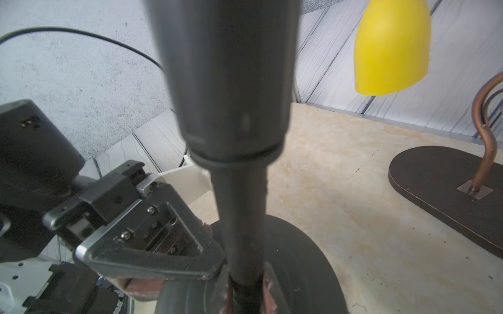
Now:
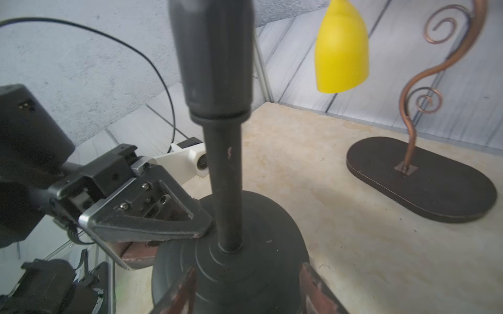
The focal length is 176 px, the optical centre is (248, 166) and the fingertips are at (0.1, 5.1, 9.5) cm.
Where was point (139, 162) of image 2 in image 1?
[146, 180]
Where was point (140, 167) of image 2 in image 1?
[146, 188]
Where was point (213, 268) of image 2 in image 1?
out of view
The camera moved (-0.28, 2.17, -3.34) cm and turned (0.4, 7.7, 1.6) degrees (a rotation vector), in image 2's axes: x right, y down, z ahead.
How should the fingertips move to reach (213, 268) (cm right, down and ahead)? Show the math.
Same point in image 1: out of view, so can't triangulate
Depth ≈ 11.8 cm
Right of the camera ≈ -2.4 cm
Down from the camera ≈ 6.3 cm
From the fingertips = (right, down, depth) − fingertips = (-2.4, 6.3, 11.8) − (0.1, 5.1, 9.5) = (-2.5, 1.2, 2.3) cm
Is that point where the fingertips would close? no
